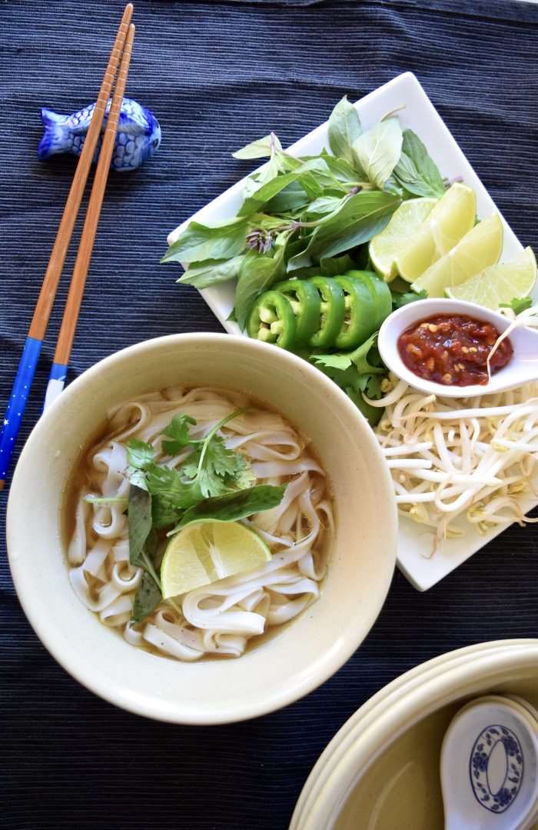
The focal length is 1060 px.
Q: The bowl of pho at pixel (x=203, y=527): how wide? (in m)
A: 0.166 meters
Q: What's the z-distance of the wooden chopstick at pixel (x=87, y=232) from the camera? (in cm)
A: 50.2 centimeters
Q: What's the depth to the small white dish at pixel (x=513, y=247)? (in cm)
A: 51.8 centimeters
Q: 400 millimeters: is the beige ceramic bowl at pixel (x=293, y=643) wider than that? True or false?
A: false
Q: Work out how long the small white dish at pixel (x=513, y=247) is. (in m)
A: 0.235 meters
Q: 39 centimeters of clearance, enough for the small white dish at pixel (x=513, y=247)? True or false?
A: true
